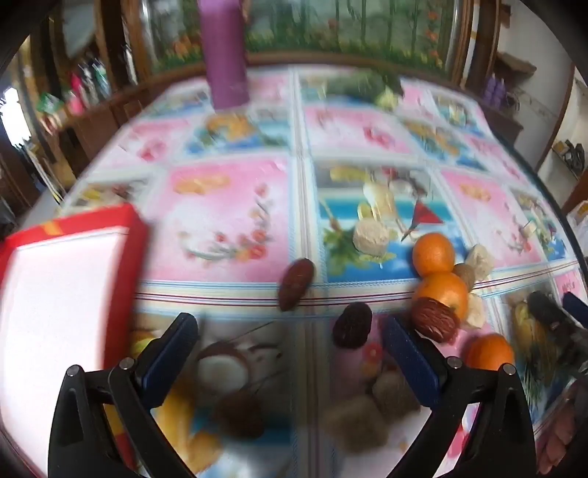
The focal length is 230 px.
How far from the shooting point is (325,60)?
82.1 cm

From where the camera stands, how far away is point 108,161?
22.3 cm

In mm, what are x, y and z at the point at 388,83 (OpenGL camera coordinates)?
(160, 272, -274)

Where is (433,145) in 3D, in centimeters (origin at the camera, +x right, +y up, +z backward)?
(19.5, 14.3, -24.3)

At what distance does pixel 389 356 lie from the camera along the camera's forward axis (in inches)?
4.19

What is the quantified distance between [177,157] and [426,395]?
0.29 m

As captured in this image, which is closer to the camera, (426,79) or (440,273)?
(440,273)

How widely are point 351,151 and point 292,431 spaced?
241mm

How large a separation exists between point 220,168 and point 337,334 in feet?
0.58

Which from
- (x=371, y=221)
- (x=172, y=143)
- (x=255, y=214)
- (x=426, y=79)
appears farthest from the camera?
(x=426, y=79)

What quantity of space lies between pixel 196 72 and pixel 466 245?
4.273 ft

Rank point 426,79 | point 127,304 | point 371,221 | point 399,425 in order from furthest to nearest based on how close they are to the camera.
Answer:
point 426,79 → point 371,221 → point 127,304 → point 399,425

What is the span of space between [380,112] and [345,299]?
31.8 centimetres

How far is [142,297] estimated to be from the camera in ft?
0.41

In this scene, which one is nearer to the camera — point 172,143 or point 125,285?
point 125,285

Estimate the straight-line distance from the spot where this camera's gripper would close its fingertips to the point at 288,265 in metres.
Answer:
0.03

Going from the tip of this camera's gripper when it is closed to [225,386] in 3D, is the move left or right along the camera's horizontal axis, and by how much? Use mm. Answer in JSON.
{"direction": "left", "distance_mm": 34}

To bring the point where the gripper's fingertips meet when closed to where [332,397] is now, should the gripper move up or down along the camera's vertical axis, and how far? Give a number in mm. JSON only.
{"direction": "down", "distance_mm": 40}

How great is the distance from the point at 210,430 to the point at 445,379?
0.11 meters

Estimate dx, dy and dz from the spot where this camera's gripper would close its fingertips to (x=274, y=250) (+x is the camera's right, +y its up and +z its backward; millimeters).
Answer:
(-11, 34, -17)

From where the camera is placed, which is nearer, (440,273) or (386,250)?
(440,273)

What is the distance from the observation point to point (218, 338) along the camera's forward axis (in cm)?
11.4

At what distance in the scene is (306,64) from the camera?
84.4 cm

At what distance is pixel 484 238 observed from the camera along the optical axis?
0.498ft

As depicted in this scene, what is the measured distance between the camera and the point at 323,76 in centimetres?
35.4

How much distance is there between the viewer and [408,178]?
193mm

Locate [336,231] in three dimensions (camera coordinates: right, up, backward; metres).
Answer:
(0.031, 0.013, -0.156)
